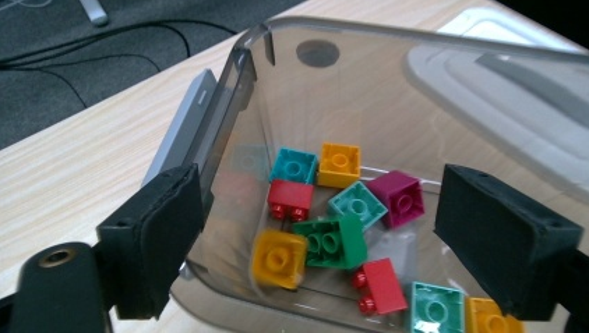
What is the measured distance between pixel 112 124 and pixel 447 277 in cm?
32.9

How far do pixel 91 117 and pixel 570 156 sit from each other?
0.414 m

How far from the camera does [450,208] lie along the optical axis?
0.090 meters

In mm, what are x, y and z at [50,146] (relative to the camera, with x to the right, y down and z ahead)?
(-231, -19, 285)

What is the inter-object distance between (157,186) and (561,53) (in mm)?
210

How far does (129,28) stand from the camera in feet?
4.346

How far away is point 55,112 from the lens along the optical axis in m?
1.102

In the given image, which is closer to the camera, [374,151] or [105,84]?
[374,151]

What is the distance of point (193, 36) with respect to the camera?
1.303 meters

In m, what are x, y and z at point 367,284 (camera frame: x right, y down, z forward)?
(0.047, 0.076, 0.194)

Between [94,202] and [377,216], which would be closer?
[377,216]

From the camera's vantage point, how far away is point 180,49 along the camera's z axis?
126.5cm

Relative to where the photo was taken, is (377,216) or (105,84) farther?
(105,84)

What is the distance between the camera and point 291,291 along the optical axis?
222 mm

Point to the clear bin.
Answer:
[239,88]

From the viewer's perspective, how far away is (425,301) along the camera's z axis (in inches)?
7.83

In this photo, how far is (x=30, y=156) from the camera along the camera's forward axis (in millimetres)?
279

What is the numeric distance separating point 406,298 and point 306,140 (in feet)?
0.459
